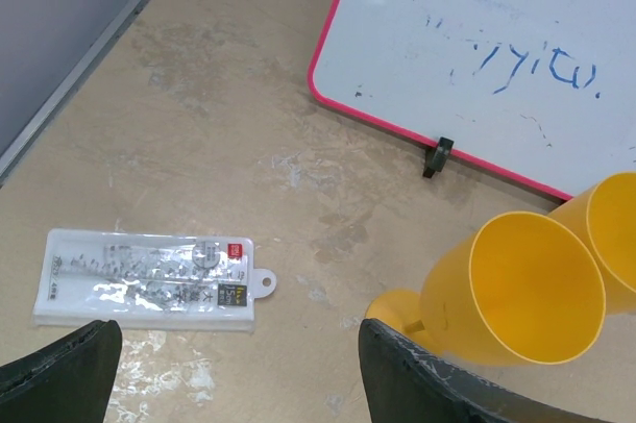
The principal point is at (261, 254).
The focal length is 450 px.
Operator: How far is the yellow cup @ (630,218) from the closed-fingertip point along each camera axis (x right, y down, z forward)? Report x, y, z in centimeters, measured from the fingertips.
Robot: 25.5, -4.9, 14.9
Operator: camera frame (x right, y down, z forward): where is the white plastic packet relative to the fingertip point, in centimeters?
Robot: -8.4, -0.2, 22.6
